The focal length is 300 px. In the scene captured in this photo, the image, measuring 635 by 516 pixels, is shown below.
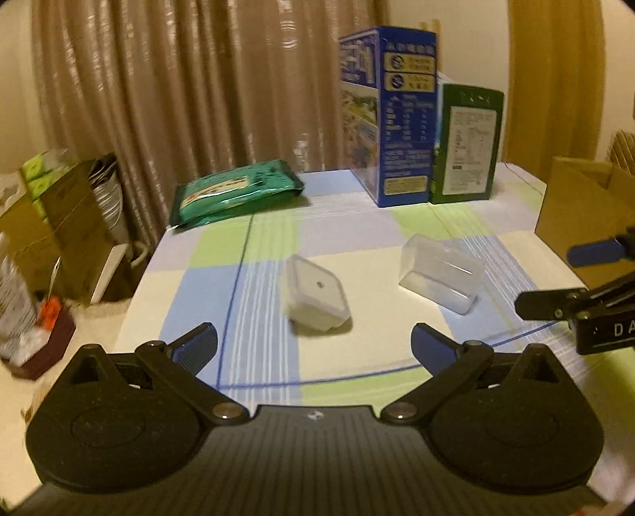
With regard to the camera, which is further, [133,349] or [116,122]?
[116,122]

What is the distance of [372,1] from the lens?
0.955 m

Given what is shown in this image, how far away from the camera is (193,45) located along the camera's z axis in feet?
3.134

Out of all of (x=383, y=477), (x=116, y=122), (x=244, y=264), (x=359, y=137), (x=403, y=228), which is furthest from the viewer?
(x=116, y=122)

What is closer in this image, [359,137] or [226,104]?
[359,137]

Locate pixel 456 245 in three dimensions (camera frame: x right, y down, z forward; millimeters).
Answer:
(191, -11, 370)

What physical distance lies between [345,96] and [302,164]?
0.888 meters

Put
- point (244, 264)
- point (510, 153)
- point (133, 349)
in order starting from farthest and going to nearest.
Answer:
point (510, 153) → point (244, 264) → point (133, 349)

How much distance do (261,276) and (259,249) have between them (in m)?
0.057

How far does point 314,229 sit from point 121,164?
125.0 centimetres

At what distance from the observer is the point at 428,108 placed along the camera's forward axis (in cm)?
37.3

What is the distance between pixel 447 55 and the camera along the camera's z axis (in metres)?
0.717

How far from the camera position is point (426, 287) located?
0.955ft

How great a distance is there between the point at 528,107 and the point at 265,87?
1067 millimetres

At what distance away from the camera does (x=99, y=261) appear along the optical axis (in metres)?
0.923

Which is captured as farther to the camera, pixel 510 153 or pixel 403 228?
pixel 510 153

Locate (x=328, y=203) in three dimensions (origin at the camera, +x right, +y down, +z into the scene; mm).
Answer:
(21, -81, 480)

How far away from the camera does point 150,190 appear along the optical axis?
51.41 inches

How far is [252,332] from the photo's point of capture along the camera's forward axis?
0.278m

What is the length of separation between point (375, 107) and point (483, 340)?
334 mm

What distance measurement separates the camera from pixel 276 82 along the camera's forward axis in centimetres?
118.5

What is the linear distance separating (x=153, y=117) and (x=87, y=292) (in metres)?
0.840

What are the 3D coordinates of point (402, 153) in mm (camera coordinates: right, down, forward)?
(130, -149, 412)
